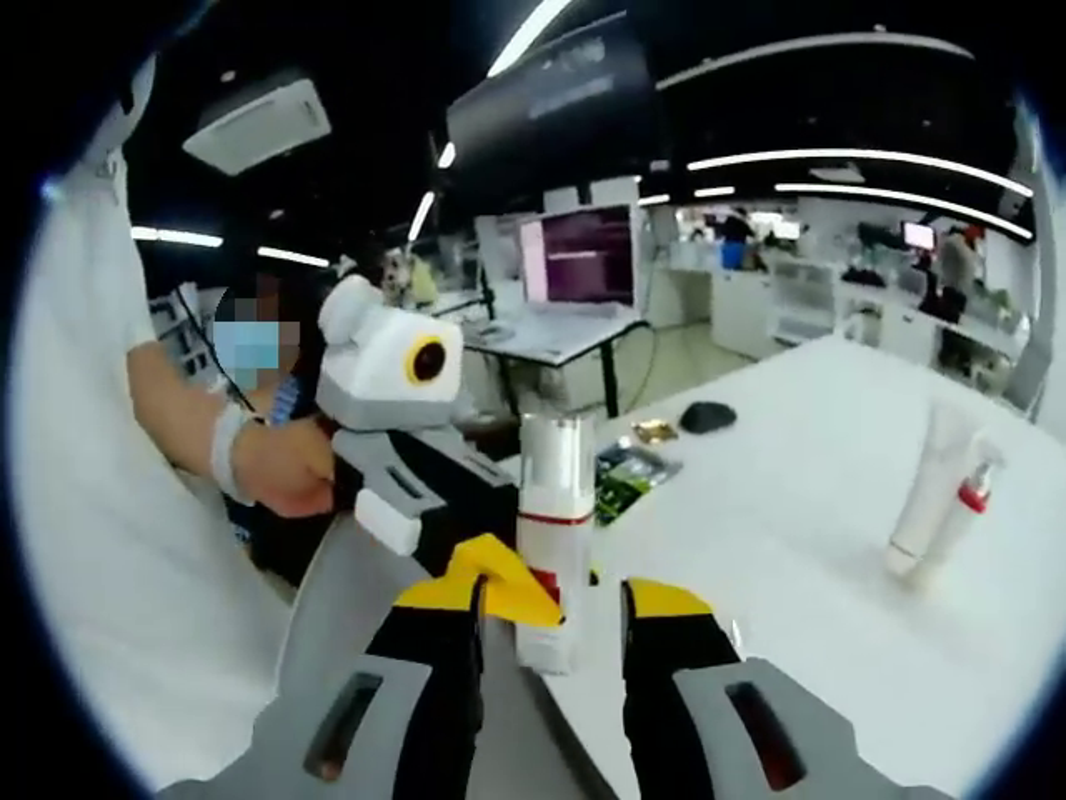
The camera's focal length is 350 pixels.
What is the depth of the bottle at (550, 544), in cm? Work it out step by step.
Physical size ≈ 3.0 cm
Edge pixels: (517, 543), (590, 546)
Size in the image = √((590 − 517)² + (546 − 543)²) = 73 px
Depth = focal length × physical size / size in the image = 350 × 3.0 / 73 = 14.4 cm
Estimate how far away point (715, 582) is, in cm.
29.0
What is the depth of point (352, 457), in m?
0.147
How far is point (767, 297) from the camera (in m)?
2.156
